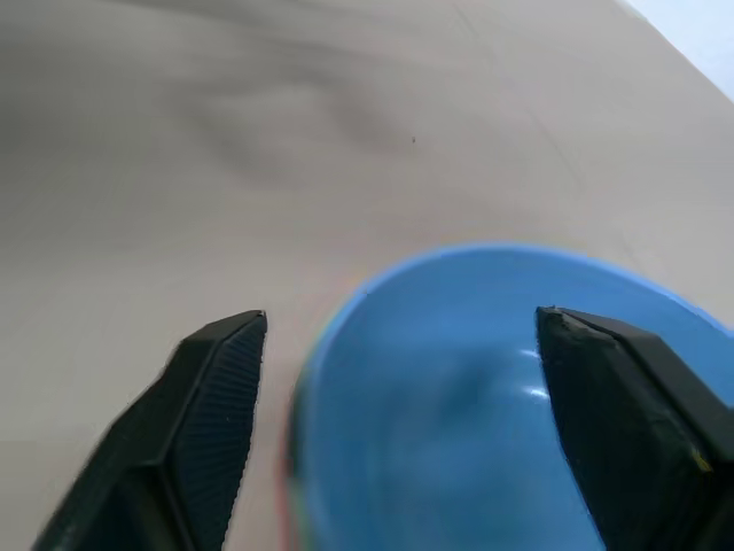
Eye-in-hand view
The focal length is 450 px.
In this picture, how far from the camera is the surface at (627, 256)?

About 295 mm.

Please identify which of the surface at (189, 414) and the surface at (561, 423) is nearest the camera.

The surface at (189, 414) is nearer.

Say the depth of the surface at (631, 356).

71 mm.

